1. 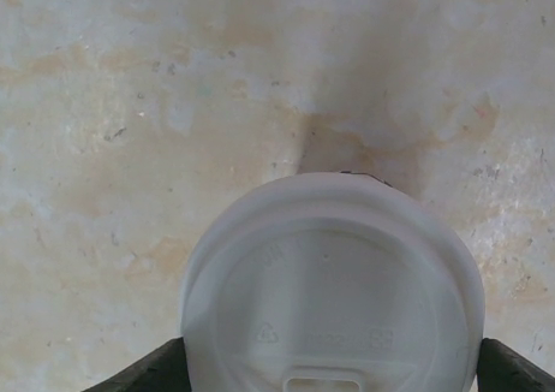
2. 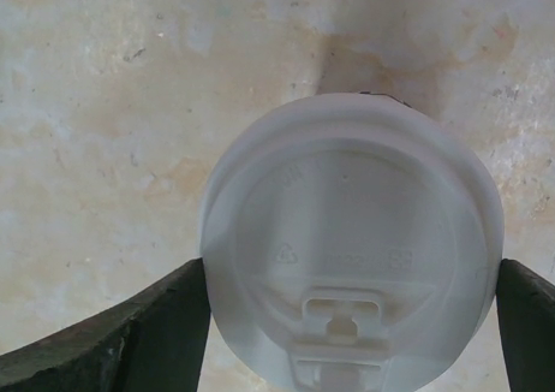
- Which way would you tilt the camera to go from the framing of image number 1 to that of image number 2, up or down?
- Down.
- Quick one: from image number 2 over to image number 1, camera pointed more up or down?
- Up.
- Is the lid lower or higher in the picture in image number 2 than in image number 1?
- Higher.
